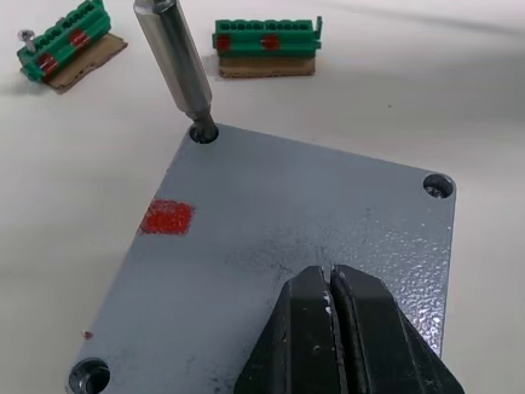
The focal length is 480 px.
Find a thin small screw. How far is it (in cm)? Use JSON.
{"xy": [24, 34], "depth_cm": 18.6}
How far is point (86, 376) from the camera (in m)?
0.089
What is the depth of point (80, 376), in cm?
8.8
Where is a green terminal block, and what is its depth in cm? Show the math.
Location: (86, 22)
Opposite edges: (24, 72), (103, 9)
Size in pixels = sqrt((103 - 24)**2 + (72 - 9)**2) = 101 px
True size ~ 4.5 cm
Distance from the camera = focal length * true size / size in pixels = 480 * 4.5 / 101 = 21.4 cm
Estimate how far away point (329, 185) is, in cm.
11.4
